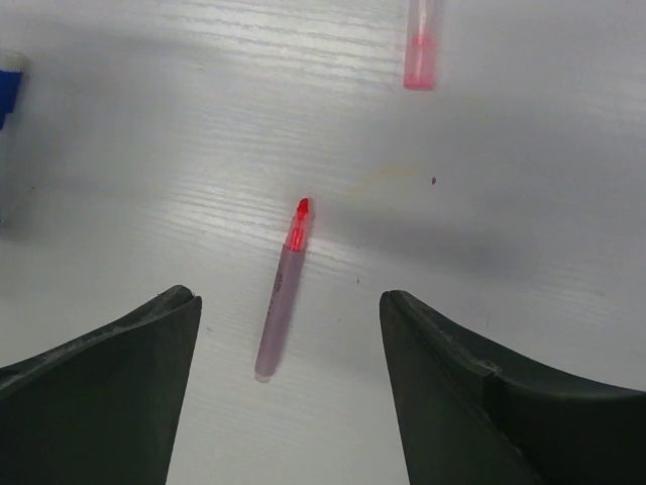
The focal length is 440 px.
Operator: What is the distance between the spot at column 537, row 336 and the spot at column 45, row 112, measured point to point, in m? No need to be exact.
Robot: 0.27 metres
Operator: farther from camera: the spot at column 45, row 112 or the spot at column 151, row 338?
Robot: the spot at column 45, row 112
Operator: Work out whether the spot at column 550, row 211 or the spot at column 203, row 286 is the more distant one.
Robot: the spot at column 203, row 286
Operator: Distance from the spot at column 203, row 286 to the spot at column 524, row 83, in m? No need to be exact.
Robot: 0.18 metres
